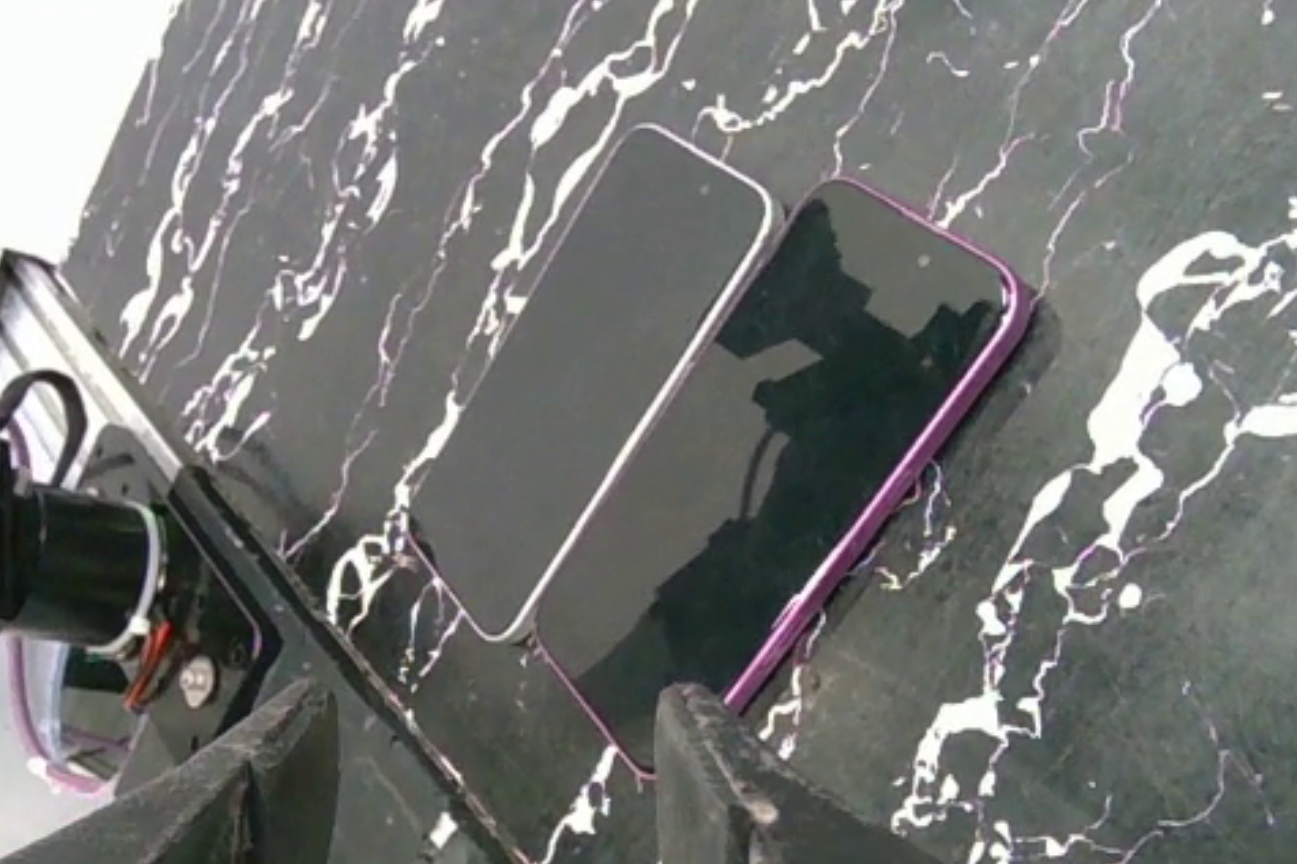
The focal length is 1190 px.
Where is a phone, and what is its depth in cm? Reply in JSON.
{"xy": [666, 235], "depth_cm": 32.3}
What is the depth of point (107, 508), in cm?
47.9
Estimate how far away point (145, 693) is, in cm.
48.5
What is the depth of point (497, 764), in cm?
34.4
